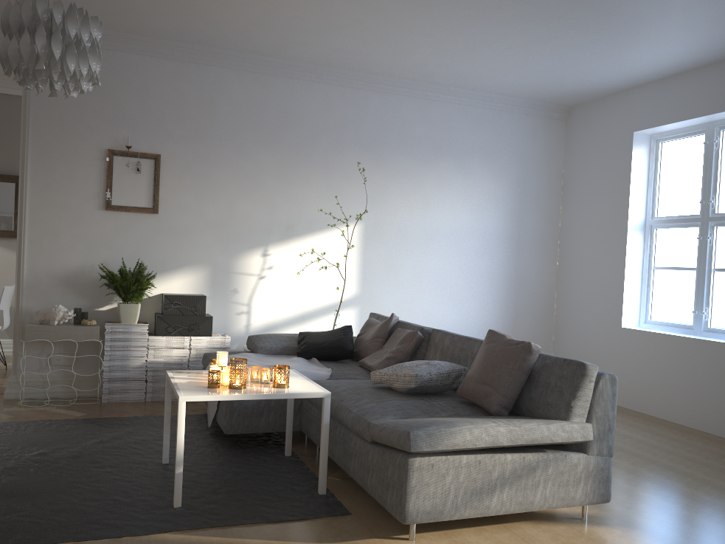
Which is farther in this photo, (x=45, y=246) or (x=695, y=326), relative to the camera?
(x=695, y=326)

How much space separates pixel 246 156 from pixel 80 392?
2.27m

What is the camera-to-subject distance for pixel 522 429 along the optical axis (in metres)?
2.76

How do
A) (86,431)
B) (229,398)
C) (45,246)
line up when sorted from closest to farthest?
(229,398) → (86,431) → (45,246)

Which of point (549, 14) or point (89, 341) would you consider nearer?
point (549, 14)

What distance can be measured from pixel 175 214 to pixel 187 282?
1.82 ft

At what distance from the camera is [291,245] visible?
5608 millimetres

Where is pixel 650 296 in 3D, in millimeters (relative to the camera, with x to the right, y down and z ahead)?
(2544, 215, 5769)

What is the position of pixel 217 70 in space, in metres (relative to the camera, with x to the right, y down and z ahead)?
(-1.18, -1.63, 5.33)

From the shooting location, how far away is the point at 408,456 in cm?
262

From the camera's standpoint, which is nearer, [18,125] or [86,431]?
[86,431]

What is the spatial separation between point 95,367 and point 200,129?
2.05m

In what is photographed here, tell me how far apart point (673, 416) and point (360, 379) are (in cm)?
280

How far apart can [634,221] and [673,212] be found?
32 cm

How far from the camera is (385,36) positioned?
477 cm

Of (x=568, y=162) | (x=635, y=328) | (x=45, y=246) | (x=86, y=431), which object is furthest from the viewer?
(x=568, y=162)

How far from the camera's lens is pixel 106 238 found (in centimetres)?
507

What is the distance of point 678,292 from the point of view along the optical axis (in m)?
5.52

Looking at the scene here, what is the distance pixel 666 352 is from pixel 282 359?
311 centimetres

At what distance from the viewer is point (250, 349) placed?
188 inches

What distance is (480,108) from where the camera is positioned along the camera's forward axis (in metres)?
6.24

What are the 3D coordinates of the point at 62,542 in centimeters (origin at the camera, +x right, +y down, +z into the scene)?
(-116, 104, 251)

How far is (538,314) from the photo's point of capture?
655 centimetres
